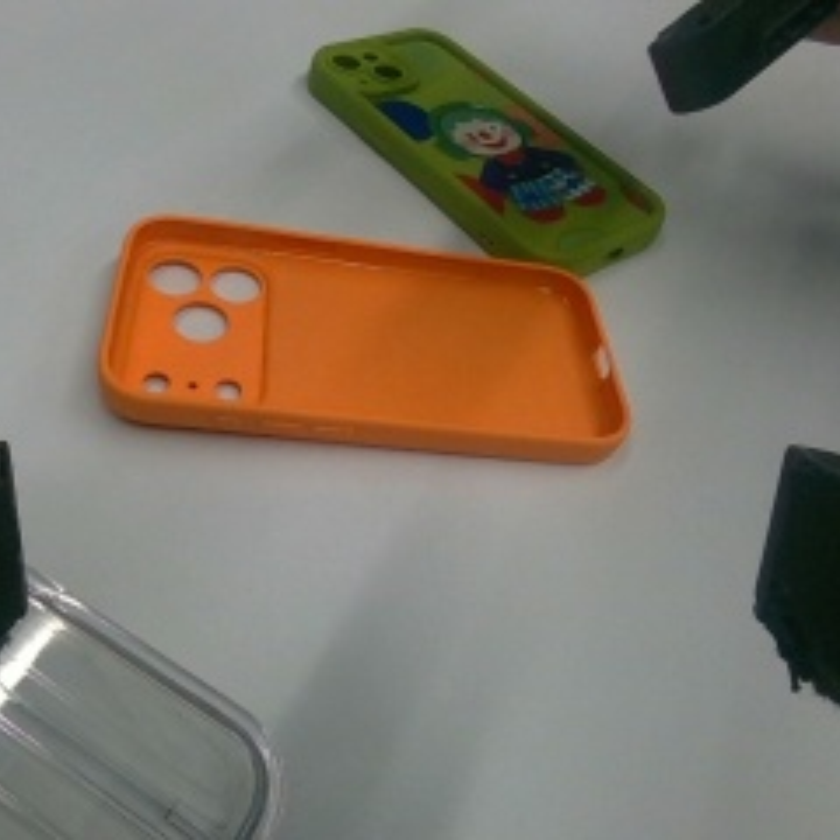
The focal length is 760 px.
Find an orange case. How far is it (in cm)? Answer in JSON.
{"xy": [288, 334], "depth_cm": 23.2}
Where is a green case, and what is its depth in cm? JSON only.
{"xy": [551, 204], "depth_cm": 27.6}
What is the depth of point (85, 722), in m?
0.158
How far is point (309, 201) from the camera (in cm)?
27.7
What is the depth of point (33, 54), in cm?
31.1
